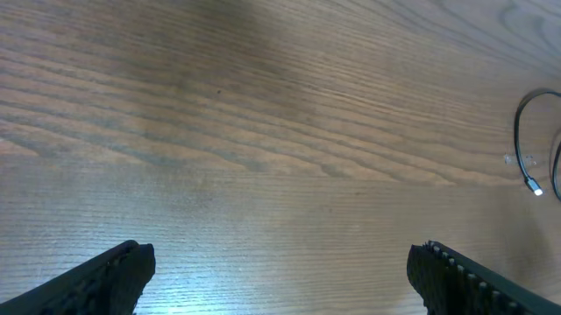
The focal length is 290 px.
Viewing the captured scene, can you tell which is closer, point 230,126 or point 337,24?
point 230,126

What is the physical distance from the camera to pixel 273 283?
277 mm

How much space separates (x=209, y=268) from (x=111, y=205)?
0.321 feet

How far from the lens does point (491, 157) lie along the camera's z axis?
410 millimetres

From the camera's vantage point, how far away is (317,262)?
296mm

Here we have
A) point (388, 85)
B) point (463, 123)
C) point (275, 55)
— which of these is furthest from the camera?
point (463, 123)

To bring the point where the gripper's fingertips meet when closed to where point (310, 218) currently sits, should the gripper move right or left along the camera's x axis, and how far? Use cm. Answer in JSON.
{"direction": "right", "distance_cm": 3.0}

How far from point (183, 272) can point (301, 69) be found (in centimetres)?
22.5

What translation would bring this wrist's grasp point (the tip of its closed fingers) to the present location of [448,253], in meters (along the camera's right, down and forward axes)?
(0.048, -0.007, -0.016)

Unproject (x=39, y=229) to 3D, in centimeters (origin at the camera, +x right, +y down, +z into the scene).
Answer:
(-18.1, 5.3, 20.9)

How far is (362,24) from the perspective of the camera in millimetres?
329

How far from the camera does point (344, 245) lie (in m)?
0.310

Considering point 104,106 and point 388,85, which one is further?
point 388,85

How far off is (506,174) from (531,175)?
2.52 inches

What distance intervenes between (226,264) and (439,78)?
0.349 m

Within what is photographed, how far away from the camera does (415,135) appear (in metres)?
0.354

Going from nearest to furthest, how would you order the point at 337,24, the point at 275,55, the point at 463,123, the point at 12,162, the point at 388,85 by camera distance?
1. the point at 12,162
2. the point at 275,55
3. the point at 337,24
4. the point at 388,85
5. the point at 463,123

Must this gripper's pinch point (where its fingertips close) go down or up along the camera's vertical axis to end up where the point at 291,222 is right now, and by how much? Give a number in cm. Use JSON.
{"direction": "down", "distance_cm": 3.1}

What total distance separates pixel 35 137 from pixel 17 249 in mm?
82

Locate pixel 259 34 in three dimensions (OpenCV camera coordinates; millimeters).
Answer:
(-22, -122, 280)

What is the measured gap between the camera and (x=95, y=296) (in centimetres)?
6.6

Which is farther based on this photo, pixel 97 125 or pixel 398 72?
pixel 398 72

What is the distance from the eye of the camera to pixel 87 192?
22.1 cm

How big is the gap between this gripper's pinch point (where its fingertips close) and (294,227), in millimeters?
197

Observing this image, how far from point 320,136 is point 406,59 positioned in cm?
15.9

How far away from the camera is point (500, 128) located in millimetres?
421

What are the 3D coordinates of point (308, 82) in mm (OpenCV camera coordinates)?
(27, -79, 299)
